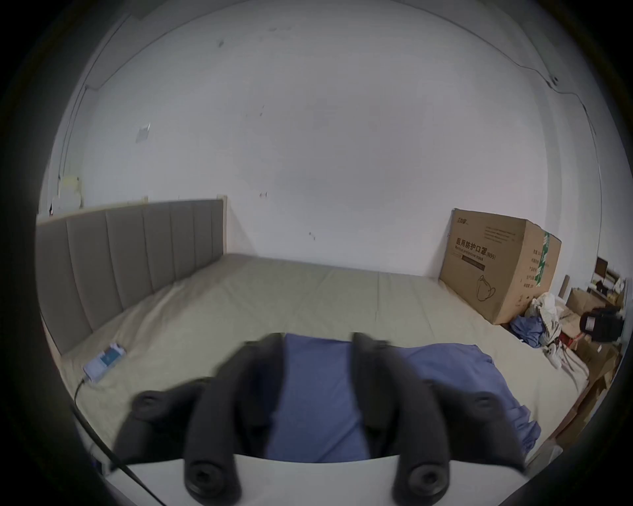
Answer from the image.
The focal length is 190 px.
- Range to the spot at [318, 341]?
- Around 485 mm.
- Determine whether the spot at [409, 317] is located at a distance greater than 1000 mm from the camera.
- Nope.
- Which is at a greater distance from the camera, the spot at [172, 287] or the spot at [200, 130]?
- The spot at [200, 130].
